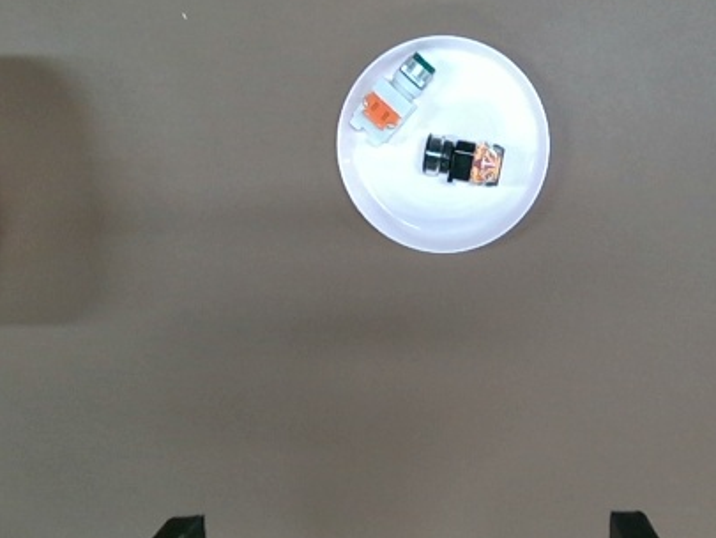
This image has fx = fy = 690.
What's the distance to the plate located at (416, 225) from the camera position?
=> 619 millimeters
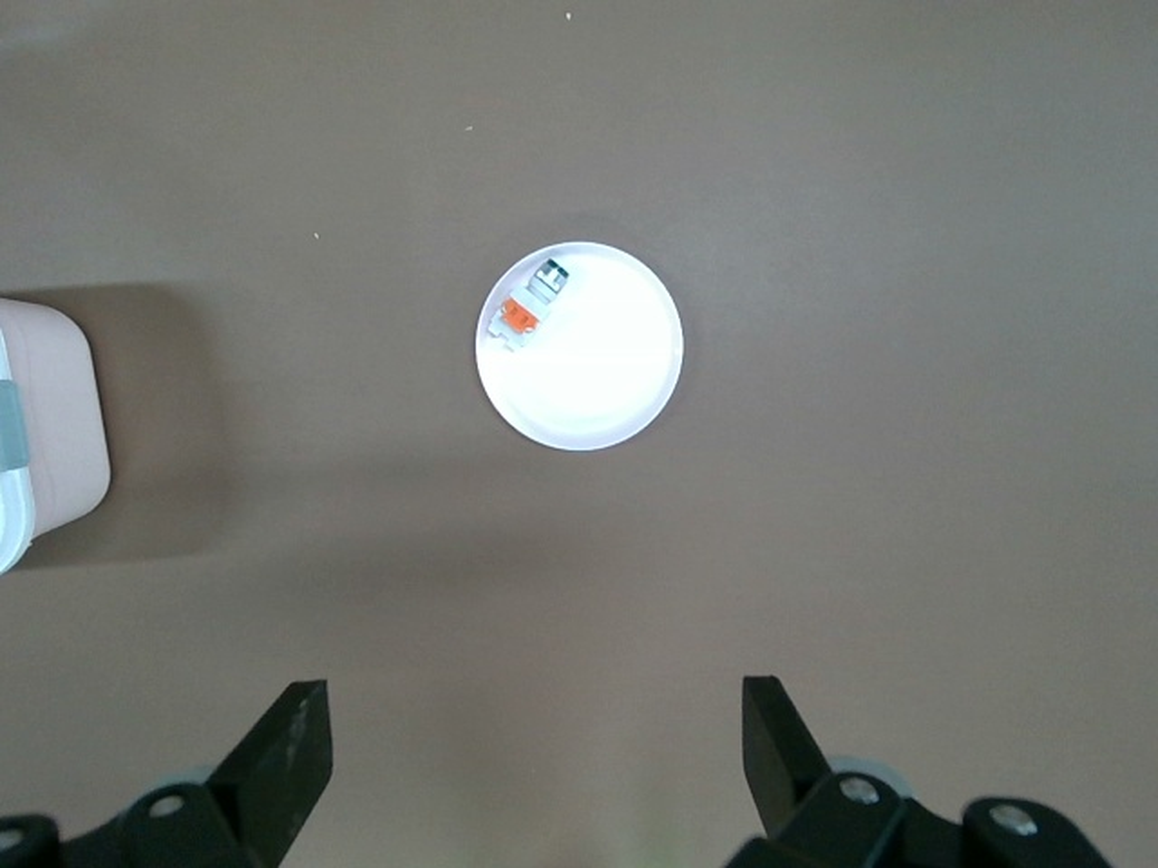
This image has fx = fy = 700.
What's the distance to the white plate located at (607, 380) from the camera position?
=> 640 millimeters
